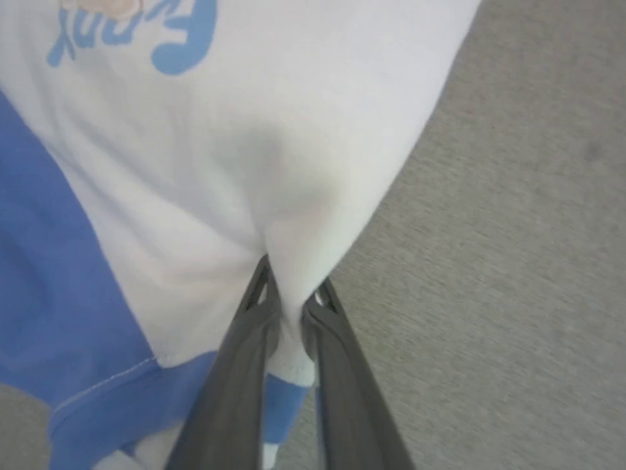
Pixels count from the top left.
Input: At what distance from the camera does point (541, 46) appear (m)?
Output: The estimated depth of point (541, 46) from the camera is 0.131 meters.
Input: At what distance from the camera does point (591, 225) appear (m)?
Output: The estimated depth of point (591, 225) from the camera is 0.124 meters.
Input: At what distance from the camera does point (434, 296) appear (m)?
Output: The estimated depth of point (434, 296) from the camera is 0.114 meters.
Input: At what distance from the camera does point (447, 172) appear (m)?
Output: The estimated depth of point (447, 172) from the camera is 0.119 meters.
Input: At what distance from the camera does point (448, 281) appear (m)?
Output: The estimated depth of point (448, 281) from the camera is 0.115 meters.
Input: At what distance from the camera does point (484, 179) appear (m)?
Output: The estimated depth of point (484, 179) from the camera is 0.121 meters.
